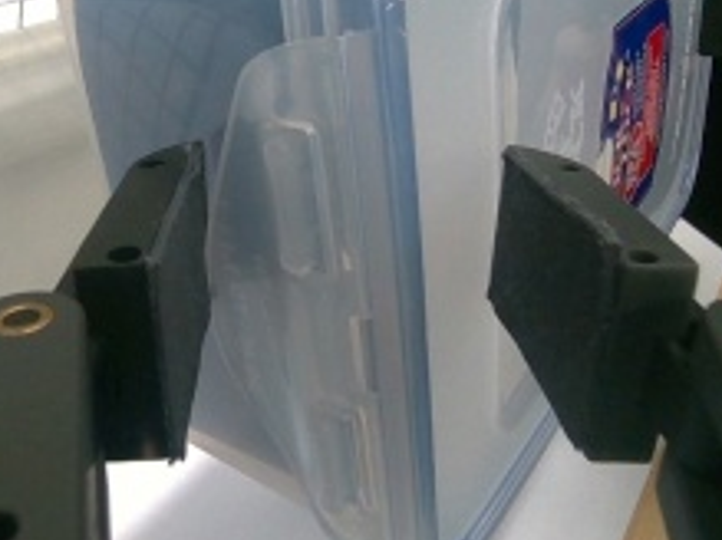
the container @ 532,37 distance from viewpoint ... 5.7 inches
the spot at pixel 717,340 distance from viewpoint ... 2.9 inches
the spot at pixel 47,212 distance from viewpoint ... 12.0 inches
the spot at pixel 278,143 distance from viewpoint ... 4.2 inches
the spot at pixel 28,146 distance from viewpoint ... 12.7 inches
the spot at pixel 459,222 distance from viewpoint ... 4.9 inches
